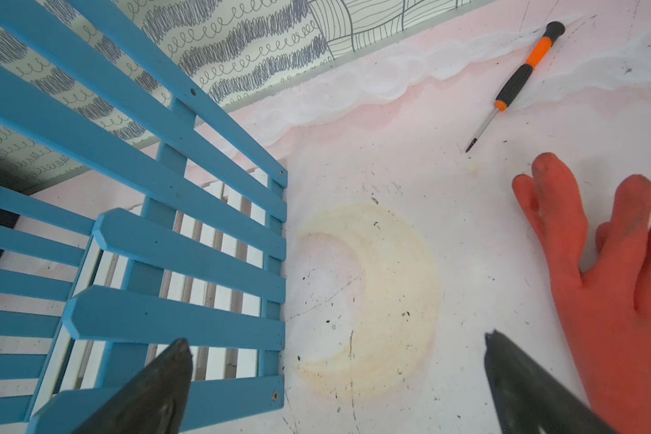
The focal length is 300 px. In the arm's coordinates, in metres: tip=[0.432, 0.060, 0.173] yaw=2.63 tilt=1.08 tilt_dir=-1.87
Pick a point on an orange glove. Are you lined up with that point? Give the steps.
Orange glove: pixel (606, 281)
Going straight down, the gripper lands at: (415, 375)
Gap right in the picture: about 0.119 m
Gap up in the picture: about 0.041 m
Picture right, in the arm's axes = (cos(yaw), sin(yaw)) = (cos(2.63), sin(2.63)) = (-0.872, 0.490)
Picture up, in the arm's axes = (-sin(yaw), cos(yaw)) = (-0.490, -0.872)
Move = gap right * picture right + gap up * picture up = 0.119 * (-0.872, 0.490) + 0.041 * (-0.490, -0.872) = (-0.124, 0.023) m
Target = tip + move = (0.432, 0.060) + (-0.124, 0.023) = (0.308, 0.083) m
Length of the move = sqrt((-0.124)^2 + 0.023^2) = 0.126 m
Lined up (within 0.02 m)? 0.126 >= 0.02, so no
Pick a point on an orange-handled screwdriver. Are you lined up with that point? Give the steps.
Orange-handled screwdriver: pixel (519, 76)
Going straight down, the gripper lands at: (415, 375)
Gap right in the picture: about 0.125 m
Gap up in the picture: about 0.214 m
Picture right, in the arm's axes = (cos(yaw), sin(yaw)) = (cos(2.63), sin(2.63)) = (-0.872, 0.490)
Picture up, in the arm's axes = (-sin(yaw), cos(yaw)) = (-0.490, -0.872)
Move = gap right * picture right + gap up * picture up = 0.125 * (-0.872, 0.490) + 0.214 * (-0.490, -0.872) = (-0.214, -0.125) m
Target = tip + move = (0.432, 0.060) + (-0.214, -0.125) = (0.218, -0.065) m
Length of the move = sqrt((-0.214)^2 + (-0.125)^2) = 0.248 m
Lined up (within 0.02 m)? 0.248 >= 0.02, so no
